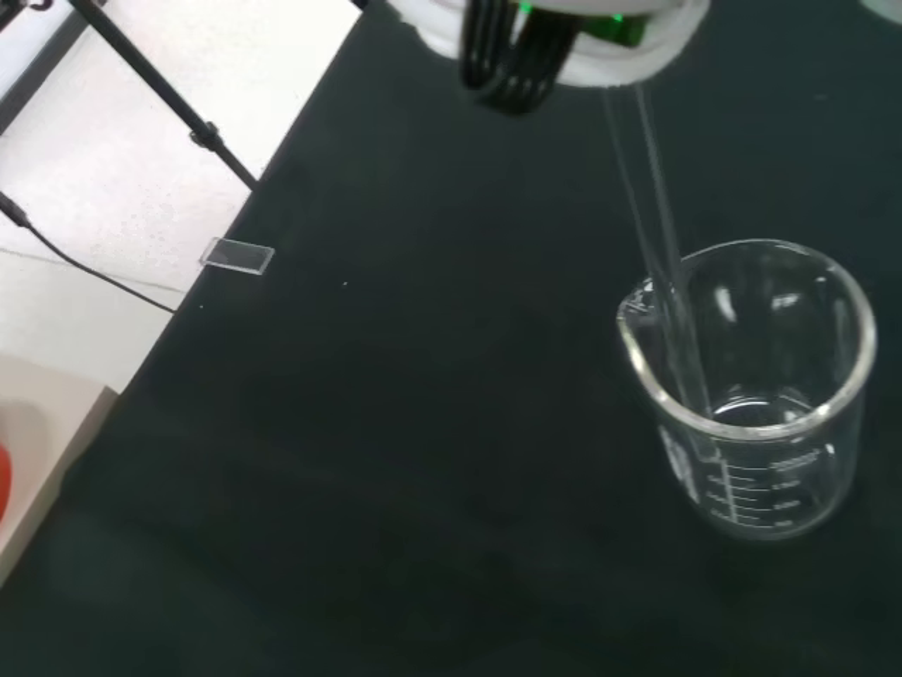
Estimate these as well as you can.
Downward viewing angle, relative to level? 53 deg
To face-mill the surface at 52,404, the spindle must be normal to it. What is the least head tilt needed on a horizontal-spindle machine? 87 deg
